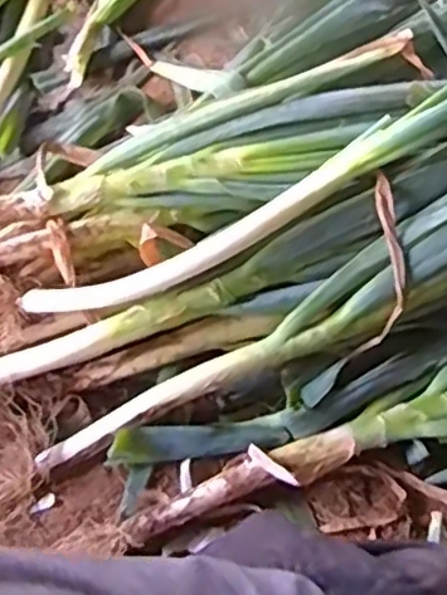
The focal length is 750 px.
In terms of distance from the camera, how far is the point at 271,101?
2.922 feet

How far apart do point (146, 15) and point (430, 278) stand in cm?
67.2

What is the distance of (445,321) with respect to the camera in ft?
2.88

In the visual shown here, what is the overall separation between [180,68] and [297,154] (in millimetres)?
344

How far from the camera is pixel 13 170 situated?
1.06 meters

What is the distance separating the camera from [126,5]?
1179mm

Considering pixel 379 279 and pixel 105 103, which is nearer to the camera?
pixel 379 279

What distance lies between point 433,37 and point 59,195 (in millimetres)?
501

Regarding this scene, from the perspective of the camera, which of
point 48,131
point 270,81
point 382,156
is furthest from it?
point 48,131

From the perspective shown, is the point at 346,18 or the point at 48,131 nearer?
the point at 346,18

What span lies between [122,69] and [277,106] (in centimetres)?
36.8

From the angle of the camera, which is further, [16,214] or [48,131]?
[48,131]

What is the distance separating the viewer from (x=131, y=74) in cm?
114.6

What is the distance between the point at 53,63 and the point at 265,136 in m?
0.43

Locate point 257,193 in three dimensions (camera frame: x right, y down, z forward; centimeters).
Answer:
(4.0, -12.2, 87.6)

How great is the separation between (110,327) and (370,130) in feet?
1.22

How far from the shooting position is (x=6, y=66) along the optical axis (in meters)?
1.13

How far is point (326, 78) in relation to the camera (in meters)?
0.91

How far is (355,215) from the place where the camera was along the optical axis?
2.754ft

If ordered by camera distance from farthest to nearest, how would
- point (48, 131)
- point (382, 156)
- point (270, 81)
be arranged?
point (48, 131)
point (270, 81)
point (382, 156)

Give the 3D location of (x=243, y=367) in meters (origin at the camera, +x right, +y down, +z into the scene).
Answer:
(0.023, 0.080, 0.857)

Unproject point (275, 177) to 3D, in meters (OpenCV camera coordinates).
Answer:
(0.060, -0.139, 0.870)

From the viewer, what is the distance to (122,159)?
876 millimetres
